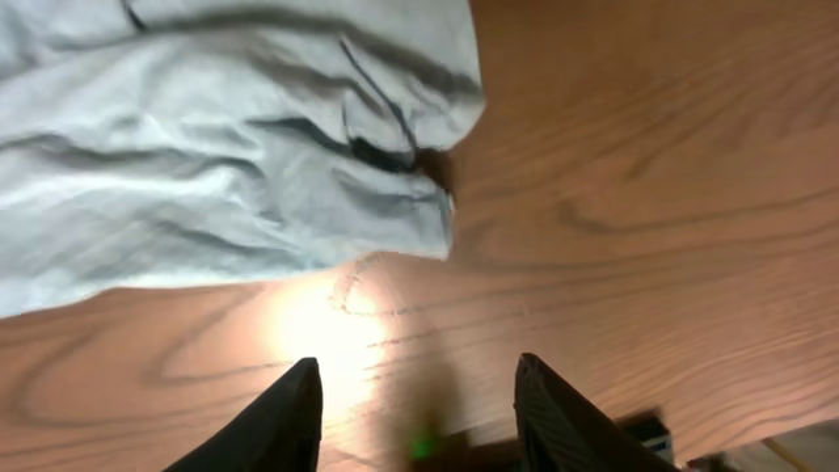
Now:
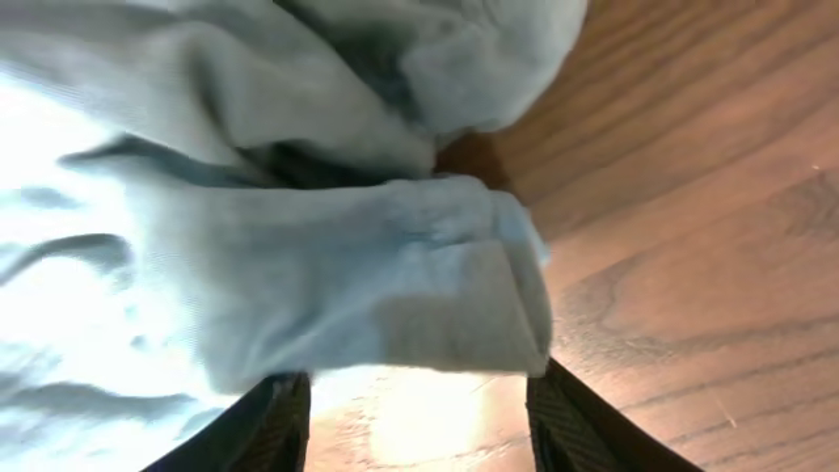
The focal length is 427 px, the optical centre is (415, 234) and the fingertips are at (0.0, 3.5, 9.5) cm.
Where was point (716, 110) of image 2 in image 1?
[531, 163]
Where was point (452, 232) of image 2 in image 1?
[421, 196]
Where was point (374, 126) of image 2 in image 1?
[395, 141]
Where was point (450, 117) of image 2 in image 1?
[424, 142]
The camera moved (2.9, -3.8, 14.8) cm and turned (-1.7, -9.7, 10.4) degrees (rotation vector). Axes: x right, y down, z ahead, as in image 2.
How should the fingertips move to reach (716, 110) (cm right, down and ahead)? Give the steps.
Same point in image 1: (531, 163)
Lens distortion: small
Without the rotation = (531, 163) rotated by (1.7, 9.7, -10.4) degrees = (596, 117)
Parallax in x = 596 - 716 = -120 px
Pixels from centre = 596 - 415 = 181 px
Depth = (focal length * move right - pixels from centre * move ahead) / parallax = (427 * 2.9 - 181 * 14.8) / (-120) = (1238.3 - 2678.8) / (-120) = -1440.5 / (-120) = 12.0 cm
Right of the camera = (x - centre x) * depth / focal length = (716 - 415) * 12.0 / 427 = 8.5 cm
Down from the camera = (y - centre y) * depth / focal length = (110 - 234) * 12.0 / 427 = -3.5 cm
Offset = (right, down, depth) - fingertips = (8.5, -3.5, 12.0) - (0.0, 3.5, 9.5) = (8.5, -7.0, 2.5) cm
Between the fingers? no
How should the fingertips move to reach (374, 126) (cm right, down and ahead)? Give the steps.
Same point in image 1: (395, 141)
Lens distortion: small
Without the rotation = (395, 141) rotated by (1.7, 9.7, -10.4) degrees = (449, 126)
Parallax in x = 449 - 374 = 75 px
Pixels from centre = 449 - 415 = 34 px
Depth = (focal length * move right - pixels from centre * move ahead) / parallax = (427 * 2.9 - 34 * 14.8) / 75 = (1238.3 - 503.2) / 75 = 735.1 / 75 = 9.8 cm
Right of the camera = (x - centre x) * depth / focal length = (374 - 415) * 9.8 / 427 = -0.9 cm
Down from the camera = (y - centre y) * depth / focal length = (126 - 234) * 9.8 / 427 = -2.5 cm
Offset = (right, down, depth) - fingertips = (-0.9, -2.5, 9.8) - (0.0, 3.5, 9.5) = (-0.9, -6.0, 0.3) cm
Between the fingers? no
